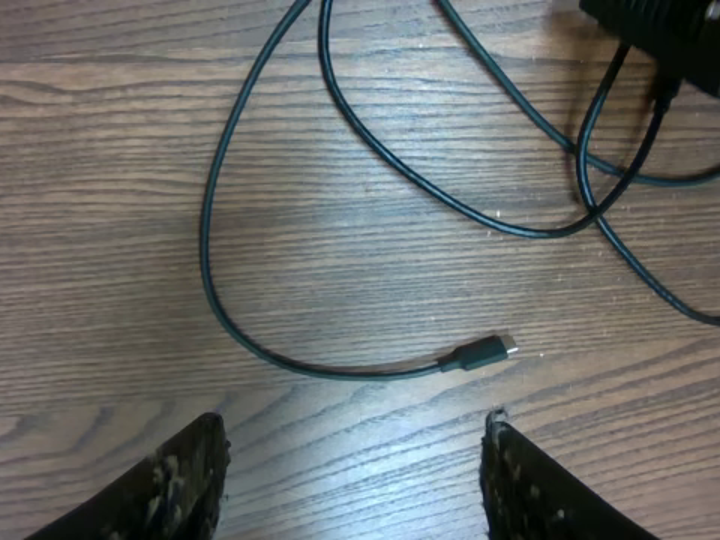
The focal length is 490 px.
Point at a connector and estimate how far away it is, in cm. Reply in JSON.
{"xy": [491, 350], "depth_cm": 25.4}
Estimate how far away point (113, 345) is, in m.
0.236
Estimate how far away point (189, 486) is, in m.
0.074
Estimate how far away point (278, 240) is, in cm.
23.5
